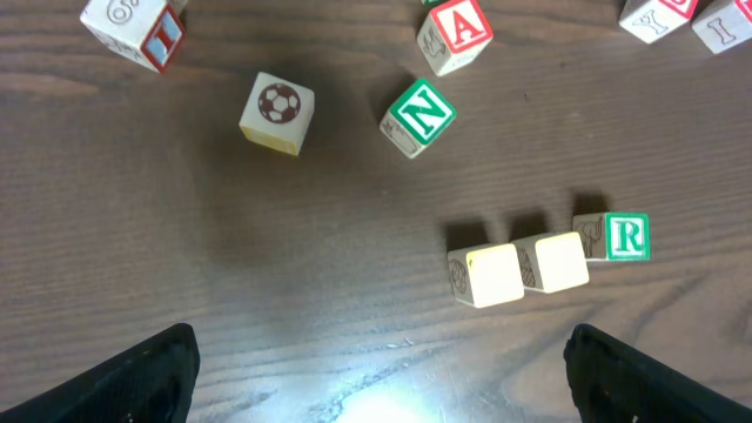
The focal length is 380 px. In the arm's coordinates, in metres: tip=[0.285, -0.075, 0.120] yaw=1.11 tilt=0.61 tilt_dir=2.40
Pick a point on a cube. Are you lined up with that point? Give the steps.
Cube: pixel (277, 113)
Where the gripper would land if lowered vertically: (334, 296)
Error right in the image ≈ -0.033 m
Error up in the image ≈ 0.094 m
Image right, in the arm's axes = (cos(yaw), sin(yaw)) = (cos(1.11), sin(1.11)) = (0.445, 0.896)
Image up, in the arm's axes = (-sin(yaw), cos(yaw)) = (-0.896, 0.445)
Move = error right × image right + error up × image up = -0.033 × (0.445, 0.896) + 0.094 × (-0.896, 0.445) = (-0.099, 0.012) m
New position = tip + move = (0.285, -0.075) + (-0.099, 0.012) = (0.186, -0.063) m
Length of the move = √((-0.099)² + 0.012²) = 0.100 m
Lined up (within 0.02 m)? 0.100 ≥ 0.02, so no
